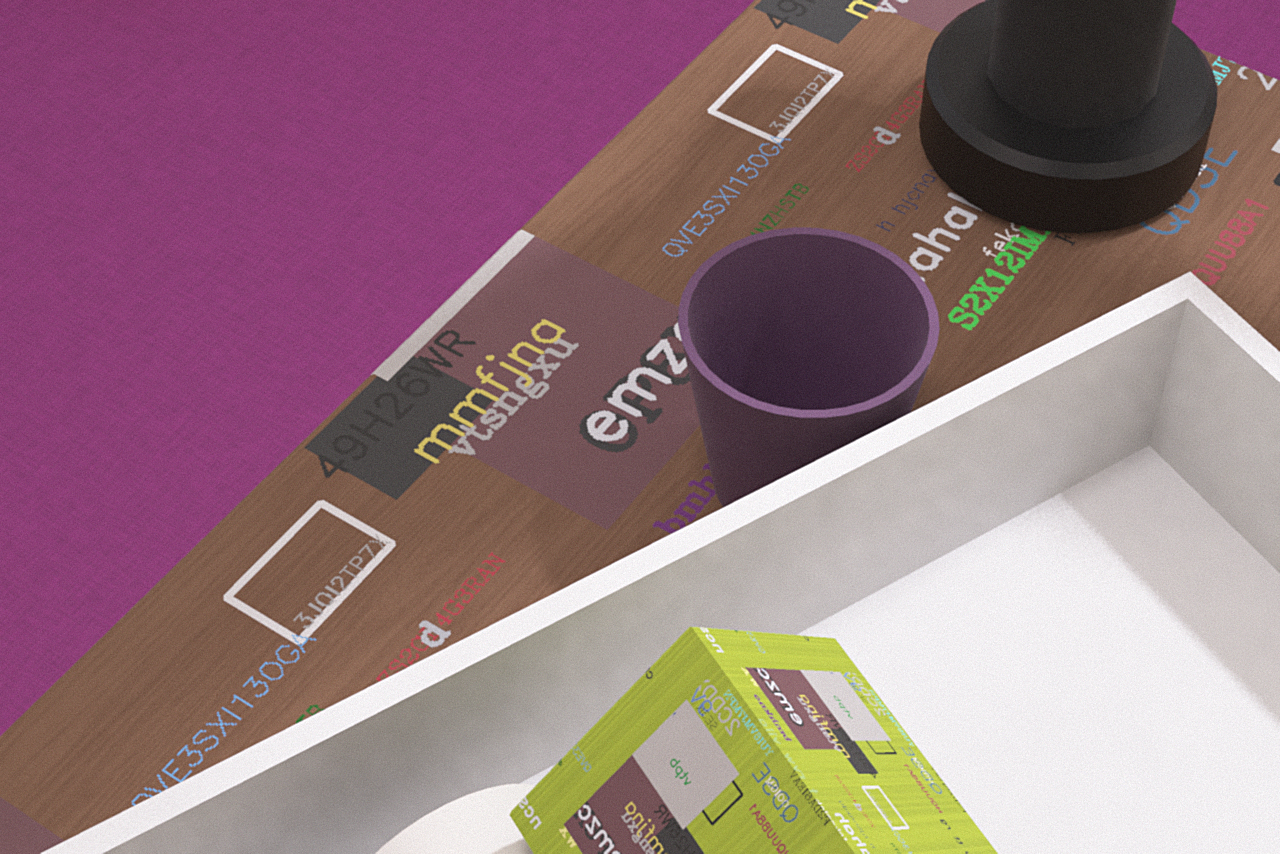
The spot at pixel x=905, y=142 is it farther from camera than the spot at pixel x=908, y=645? True or false?
true
How far is the spot at pixel x=983, y=597 from me, looking through this camera?
around 0.713 m
The spot at pixel x=908, y=645 is how far from the cup at x=800, y=350?
around 0.109 m
